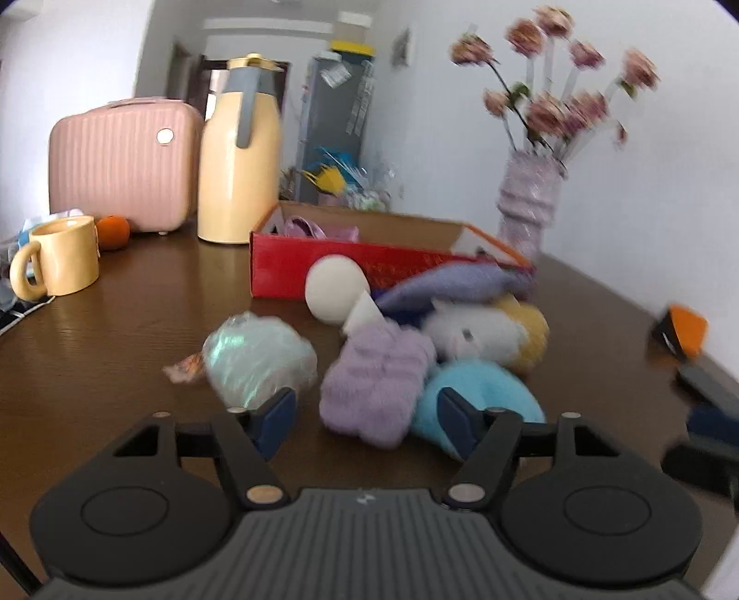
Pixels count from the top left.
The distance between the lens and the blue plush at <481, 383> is 20.8cm.
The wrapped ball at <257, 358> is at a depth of 18.4cm.
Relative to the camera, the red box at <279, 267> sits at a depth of 34.4cm.
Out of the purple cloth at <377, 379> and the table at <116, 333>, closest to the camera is the purple cloth.
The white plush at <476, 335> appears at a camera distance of 25.3cm.
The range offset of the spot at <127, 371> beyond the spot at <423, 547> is 17.1cm.
